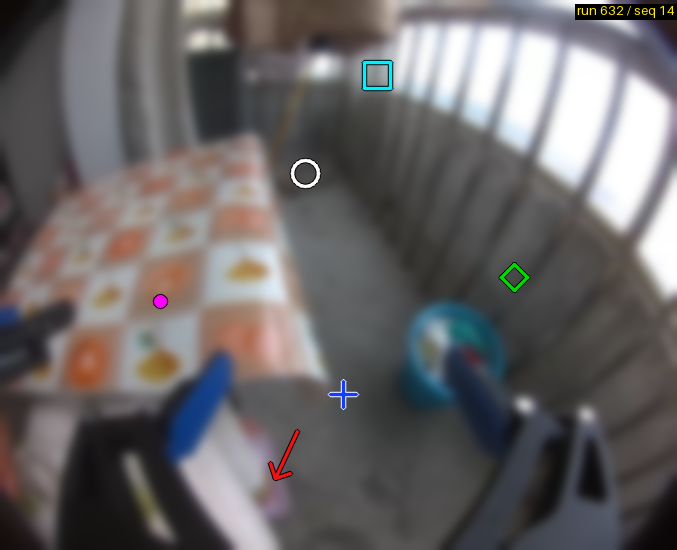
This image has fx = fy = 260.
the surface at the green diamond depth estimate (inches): 26.7
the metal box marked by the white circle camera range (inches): 51.1
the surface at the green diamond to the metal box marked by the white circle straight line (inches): 43.3
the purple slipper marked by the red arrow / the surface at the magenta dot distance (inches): 19.4
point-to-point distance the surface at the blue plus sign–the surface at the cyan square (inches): 52.5
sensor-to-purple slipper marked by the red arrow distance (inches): 18.2
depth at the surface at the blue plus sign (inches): 26.5
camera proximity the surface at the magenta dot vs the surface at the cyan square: surface at the magenta dot
